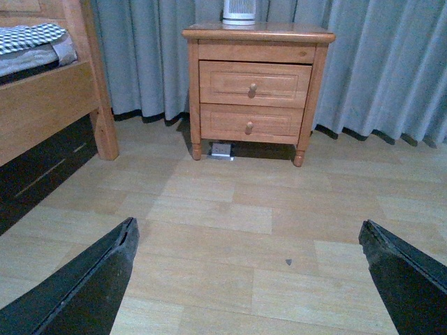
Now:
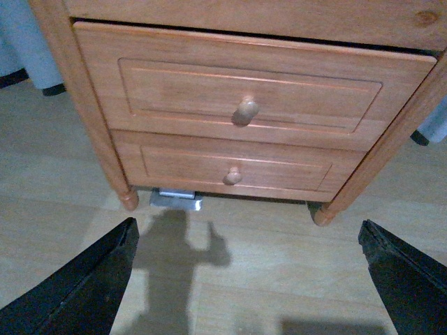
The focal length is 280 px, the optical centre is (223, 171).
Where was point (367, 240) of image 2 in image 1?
on the gripper
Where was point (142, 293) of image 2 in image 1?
[182, 309]
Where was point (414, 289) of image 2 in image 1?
on the gripper
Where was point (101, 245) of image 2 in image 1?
on the gripper
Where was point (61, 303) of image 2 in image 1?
on the gripper
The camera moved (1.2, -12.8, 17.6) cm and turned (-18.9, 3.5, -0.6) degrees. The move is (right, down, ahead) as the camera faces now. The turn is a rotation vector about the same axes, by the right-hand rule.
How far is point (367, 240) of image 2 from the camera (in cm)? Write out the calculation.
Same point in image 1: it moves with the camera, so can't triangulate
Depth ≈ 9.8 cm
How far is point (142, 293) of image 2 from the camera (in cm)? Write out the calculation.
Same point in image 1: (182, 309)
Lens distortion: small
Corrected for the turn = (182, 309) rotated by (18.9, -3.5, 0.6) degrees = (168, 207)
Parallax in y = 207 − 293 = -86 px
Pixels from centre = 207 − 171 = 36 px
Depth = (focal length × move down − pixels from centre × move ahead) / parallax = (280 × (-12.8) − 36 × 17.6) / (-86) = (-3584 − 633.6) / (-86) = -4217.6 / (-86) = 49.0 cm
